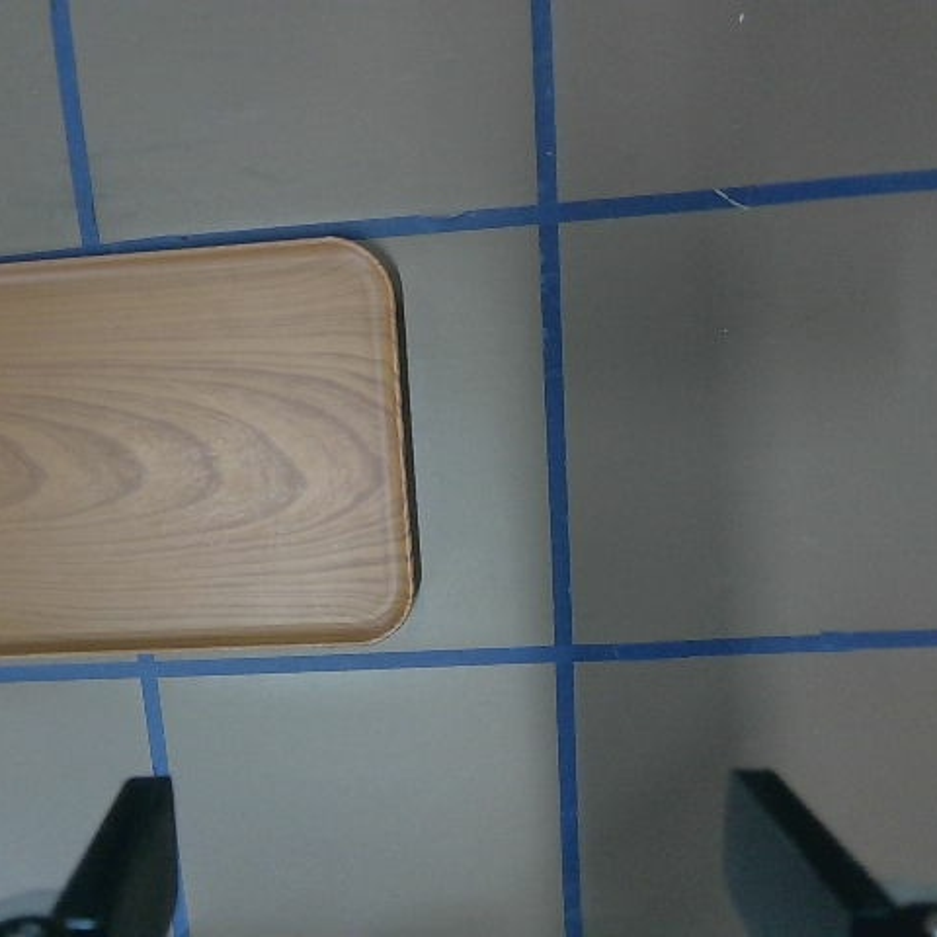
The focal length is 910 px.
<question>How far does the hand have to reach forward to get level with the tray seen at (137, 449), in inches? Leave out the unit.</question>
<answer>14.0</answer>
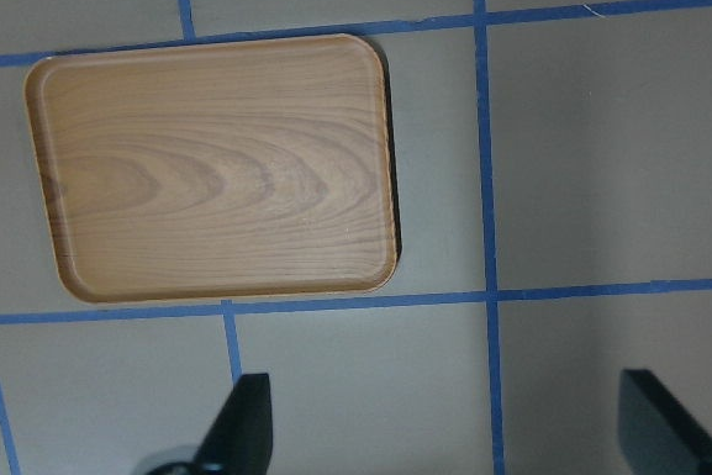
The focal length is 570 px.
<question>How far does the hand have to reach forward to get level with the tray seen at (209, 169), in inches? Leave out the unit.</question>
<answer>13.7</answer>
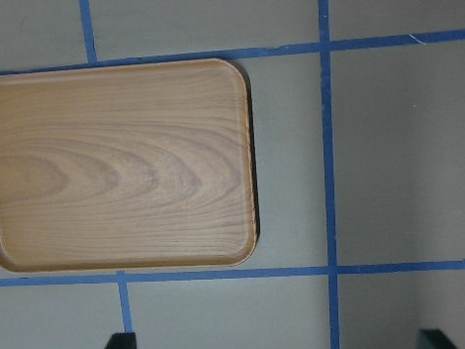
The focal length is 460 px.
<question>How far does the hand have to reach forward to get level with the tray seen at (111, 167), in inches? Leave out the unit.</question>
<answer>13.9</answer>
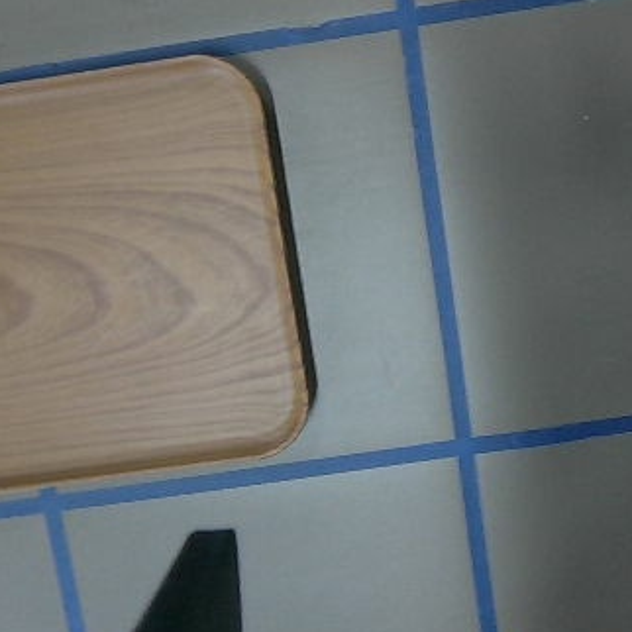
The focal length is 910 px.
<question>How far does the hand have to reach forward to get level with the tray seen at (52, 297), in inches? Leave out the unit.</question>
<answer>13.8</answer>
